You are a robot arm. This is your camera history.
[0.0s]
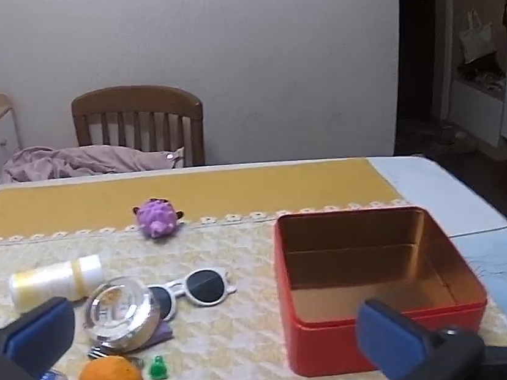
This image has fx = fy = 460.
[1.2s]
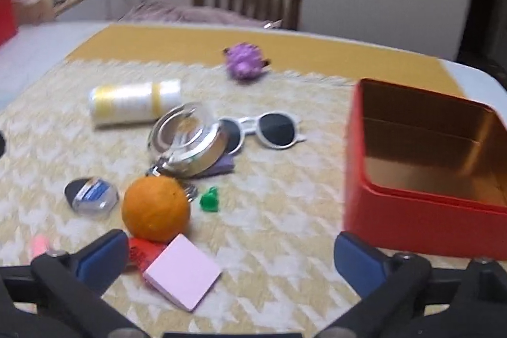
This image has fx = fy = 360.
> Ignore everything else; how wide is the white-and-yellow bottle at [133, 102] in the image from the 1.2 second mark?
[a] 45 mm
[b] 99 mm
a
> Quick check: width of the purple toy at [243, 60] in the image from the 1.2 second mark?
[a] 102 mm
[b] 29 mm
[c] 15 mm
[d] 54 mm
d
